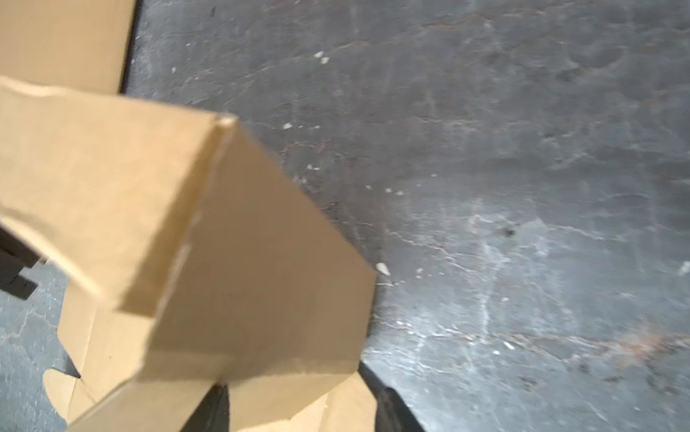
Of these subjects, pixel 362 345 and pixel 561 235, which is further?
pixel 362 345

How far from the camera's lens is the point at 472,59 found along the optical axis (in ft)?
0.681

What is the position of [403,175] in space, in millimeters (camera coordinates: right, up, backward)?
(35, 24, -218)

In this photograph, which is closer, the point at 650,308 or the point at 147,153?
the point at 147,153

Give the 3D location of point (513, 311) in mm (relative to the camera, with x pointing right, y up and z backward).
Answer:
(87, -47, -191)

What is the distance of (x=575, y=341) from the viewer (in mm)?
181

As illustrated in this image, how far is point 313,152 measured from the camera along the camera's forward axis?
244 mm

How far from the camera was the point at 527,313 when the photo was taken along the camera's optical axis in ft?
0.620

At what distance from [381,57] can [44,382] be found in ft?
1.613

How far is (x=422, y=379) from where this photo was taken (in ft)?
0.674

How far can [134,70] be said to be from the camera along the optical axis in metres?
0.334

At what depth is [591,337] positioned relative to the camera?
0.588 ft

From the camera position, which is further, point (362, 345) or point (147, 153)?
point (362, 345)

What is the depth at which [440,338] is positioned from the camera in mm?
204

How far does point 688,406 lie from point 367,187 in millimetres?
172

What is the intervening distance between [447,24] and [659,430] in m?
0.216

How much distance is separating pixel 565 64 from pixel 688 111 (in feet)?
0.172

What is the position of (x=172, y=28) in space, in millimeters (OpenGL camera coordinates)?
(-174, 177, -315)

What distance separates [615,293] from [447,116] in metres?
0.116

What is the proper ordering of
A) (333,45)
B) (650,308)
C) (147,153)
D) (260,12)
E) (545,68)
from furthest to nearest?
(260,12), (333,45), (545,68), (650,308), (147,153)

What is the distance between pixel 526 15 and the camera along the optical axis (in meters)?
0.199

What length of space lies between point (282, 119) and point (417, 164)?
0.109 m

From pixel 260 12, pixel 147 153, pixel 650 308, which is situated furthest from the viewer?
pixel 260 12
